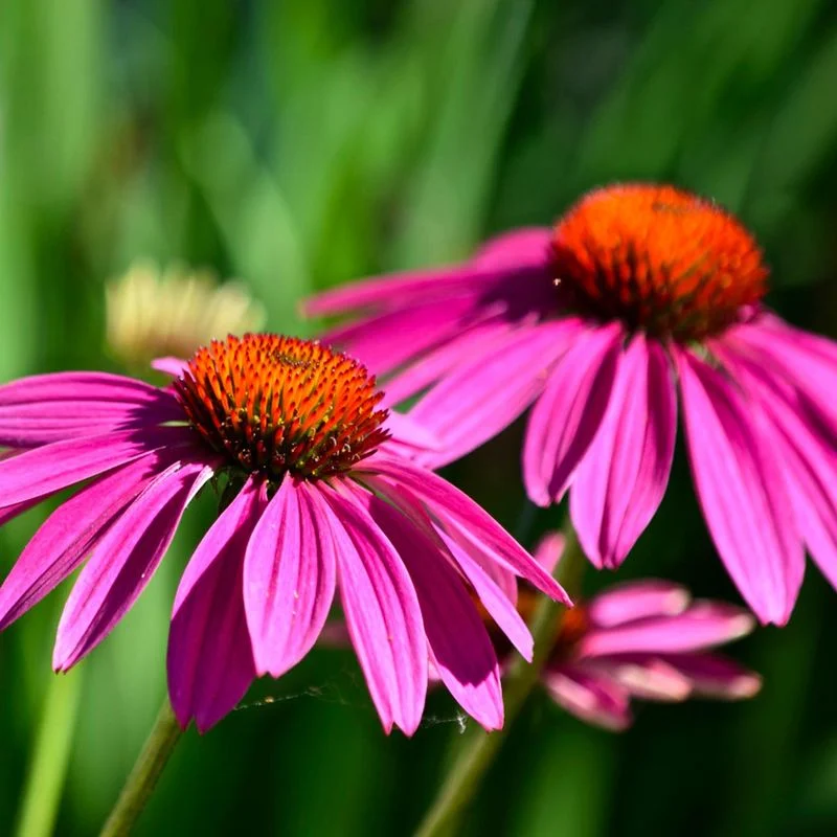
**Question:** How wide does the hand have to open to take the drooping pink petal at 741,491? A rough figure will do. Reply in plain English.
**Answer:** 12 millimetres or so.

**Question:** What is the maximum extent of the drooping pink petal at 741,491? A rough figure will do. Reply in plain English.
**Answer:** Somewhere around 40 millimetres.

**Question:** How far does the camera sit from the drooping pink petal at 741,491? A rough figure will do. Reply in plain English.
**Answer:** 280 millimetres from the camera.

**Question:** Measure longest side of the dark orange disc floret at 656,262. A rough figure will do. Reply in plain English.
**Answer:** Somewhere around 34 millimetres.

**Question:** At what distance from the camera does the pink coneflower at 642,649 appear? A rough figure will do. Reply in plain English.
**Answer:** It's about 317 millimetres away.

